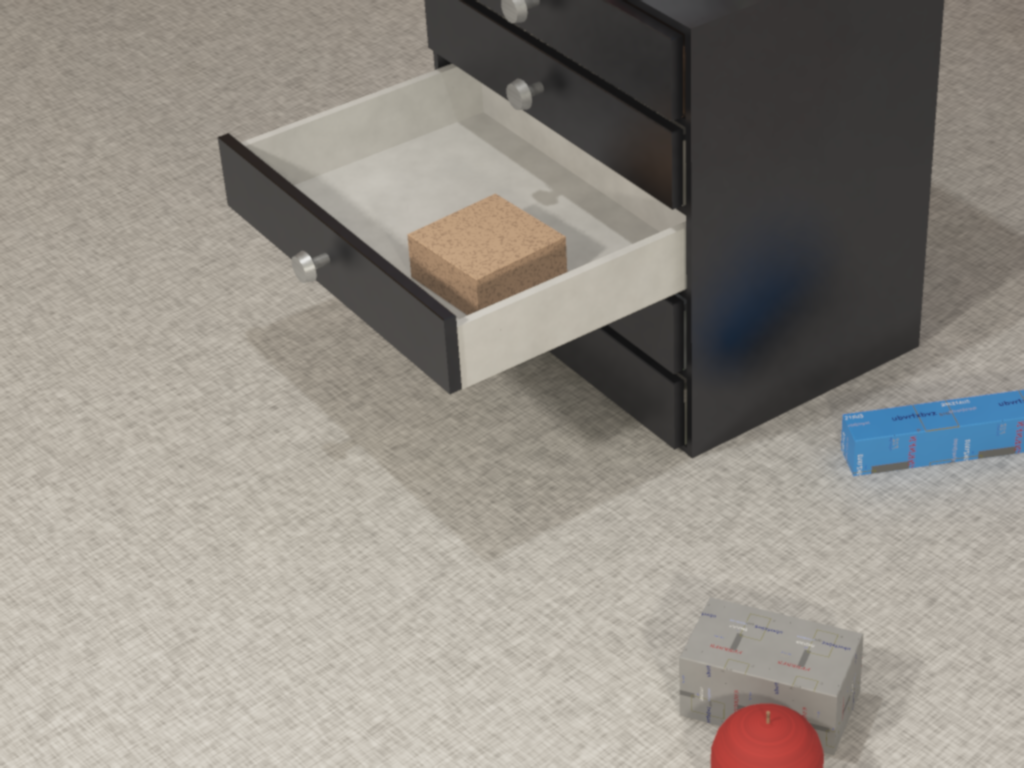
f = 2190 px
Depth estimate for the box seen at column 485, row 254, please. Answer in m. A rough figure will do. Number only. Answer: 1.8
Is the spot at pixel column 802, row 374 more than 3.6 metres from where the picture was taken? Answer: No.
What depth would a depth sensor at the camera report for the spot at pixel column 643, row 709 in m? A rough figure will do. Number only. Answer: 1.7
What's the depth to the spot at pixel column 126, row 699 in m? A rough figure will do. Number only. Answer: 1.8
